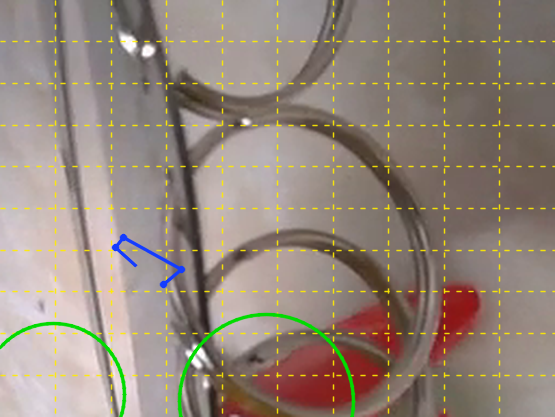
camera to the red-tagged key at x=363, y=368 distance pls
4.5 in.
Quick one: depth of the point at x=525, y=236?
4.9 in.
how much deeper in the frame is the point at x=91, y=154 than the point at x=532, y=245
3.0 in.
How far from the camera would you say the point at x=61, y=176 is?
8.4 in.
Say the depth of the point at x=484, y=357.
5.4 in.
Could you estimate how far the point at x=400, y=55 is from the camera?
5.1 in.
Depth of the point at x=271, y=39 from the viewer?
5.7 in.
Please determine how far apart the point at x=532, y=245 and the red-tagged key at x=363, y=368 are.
1.2 in.
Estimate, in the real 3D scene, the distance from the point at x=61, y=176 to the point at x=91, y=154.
0.7 in.
